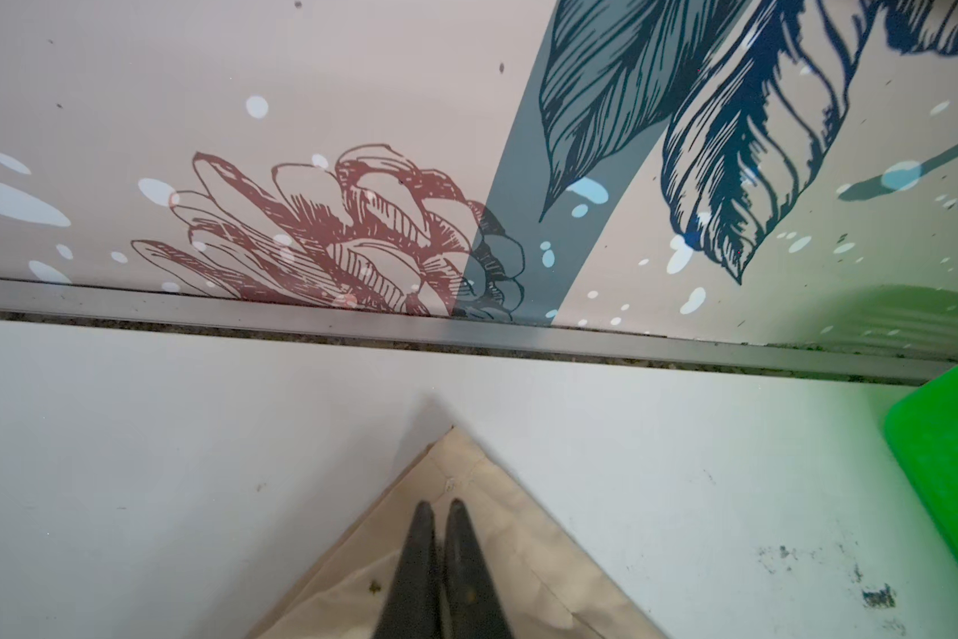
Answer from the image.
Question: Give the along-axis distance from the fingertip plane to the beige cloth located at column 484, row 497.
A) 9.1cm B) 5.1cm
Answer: A)

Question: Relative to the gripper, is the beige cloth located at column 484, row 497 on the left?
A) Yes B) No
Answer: B)

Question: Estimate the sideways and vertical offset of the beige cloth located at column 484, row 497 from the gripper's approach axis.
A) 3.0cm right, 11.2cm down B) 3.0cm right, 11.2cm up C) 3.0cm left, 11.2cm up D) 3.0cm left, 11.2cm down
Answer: A)

